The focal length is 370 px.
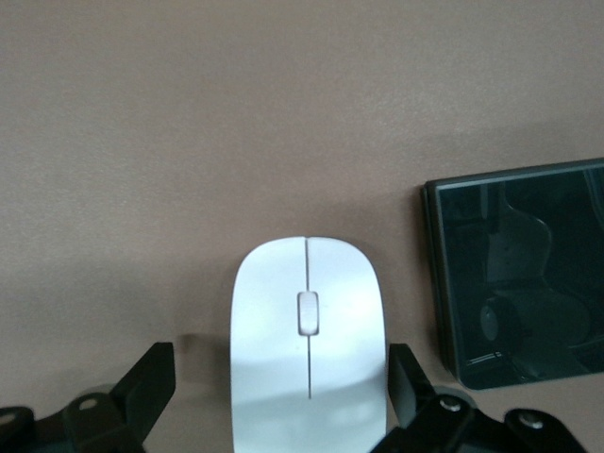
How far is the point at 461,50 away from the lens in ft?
0.48

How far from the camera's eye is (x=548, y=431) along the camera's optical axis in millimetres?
94

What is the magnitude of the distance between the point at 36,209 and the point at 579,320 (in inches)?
8.62

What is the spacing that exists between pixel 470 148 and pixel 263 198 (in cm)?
8.7

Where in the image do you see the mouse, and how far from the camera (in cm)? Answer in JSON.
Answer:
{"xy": [307, 340], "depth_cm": 12.9}

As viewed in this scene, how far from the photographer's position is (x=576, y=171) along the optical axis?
0.13m

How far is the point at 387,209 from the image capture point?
0.492 feet

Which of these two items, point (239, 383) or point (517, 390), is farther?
point (517, 390)

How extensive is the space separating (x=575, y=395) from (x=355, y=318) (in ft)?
0.35

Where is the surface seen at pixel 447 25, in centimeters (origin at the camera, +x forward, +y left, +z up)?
(14.7, -5.8, 8.3)

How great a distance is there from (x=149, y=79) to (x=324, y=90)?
0.232 ft

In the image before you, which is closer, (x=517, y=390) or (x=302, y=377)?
(x=302, y=377)

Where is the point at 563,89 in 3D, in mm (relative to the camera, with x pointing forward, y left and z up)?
(149, -106, 58)

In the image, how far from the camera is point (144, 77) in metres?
0.15

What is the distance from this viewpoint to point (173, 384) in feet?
0.49

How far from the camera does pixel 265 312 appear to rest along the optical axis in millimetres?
130

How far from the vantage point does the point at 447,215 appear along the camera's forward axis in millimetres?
134
